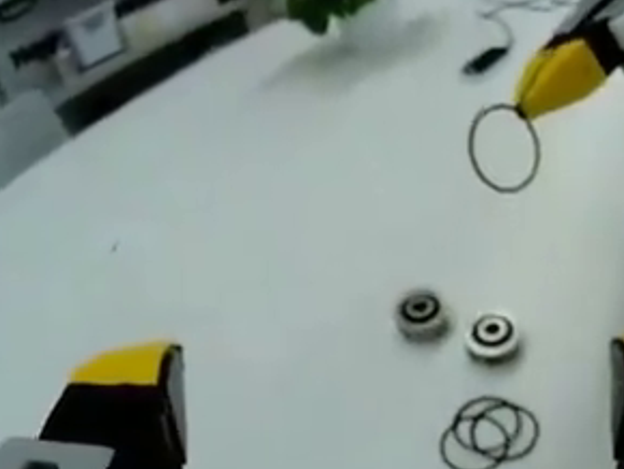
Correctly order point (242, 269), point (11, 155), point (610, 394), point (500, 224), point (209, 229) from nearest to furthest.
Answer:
point (610, 394) < point (500, 224) < point (242, 269) < point (209, 229) < point (11, 155)

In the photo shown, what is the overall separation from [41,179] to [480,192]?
2.870ft

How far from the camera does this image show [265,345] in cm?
38.8

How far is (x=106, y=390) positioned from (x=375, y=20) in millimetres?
889

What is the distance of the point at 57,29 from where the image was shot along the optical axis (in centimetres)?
220.0

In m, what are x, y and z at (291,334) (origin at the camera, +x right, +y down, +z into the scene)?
(-0.019, 0.086, 0.390)

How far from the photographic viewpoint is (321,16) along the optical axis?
2.727 feet

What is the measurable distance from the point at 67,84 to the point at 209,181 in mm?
1756

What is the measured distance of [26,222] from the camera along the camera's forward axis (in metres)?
0.728

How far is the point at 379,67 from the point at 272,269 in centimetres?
51.4

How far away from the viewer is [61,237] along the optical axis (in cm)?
64.4

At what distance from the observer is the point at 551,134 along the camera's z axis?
48.7cm

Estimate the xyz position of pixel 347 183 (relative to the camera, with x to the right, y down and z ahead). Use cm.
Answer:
(4.2, -5.9, 53.9)

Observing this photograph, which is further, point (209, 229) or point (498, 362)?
point (209, 229)

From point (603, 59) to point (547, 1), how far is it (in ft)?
3.060

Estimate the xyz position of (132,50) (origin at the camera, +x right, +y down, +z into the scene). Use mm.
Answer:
(-971, -896, 2144)

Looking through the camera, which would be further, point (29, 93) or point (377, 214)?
point (29, 93)

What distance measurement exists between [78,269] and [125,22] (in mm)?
2155

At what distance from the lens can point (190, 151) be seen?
74.5 cm

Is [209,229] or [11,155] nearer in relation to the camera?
[209,229]

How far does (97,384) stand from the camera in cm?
9.8

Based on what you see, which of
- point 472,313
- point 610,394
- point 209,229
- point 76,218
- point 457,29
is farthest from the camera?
point 457,29

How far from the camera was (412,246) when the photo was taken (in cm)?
42.8
